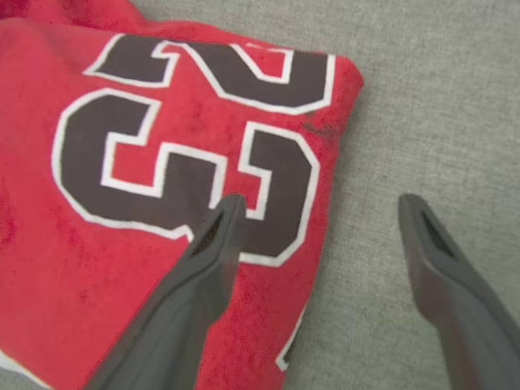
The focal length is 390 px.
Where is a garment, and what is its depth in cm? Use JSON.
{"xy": [47, 126], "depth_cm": 12.0}
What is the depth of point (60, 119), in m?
0.119
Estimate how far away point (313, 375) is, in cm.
14.2
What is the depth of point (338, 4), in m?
0.168
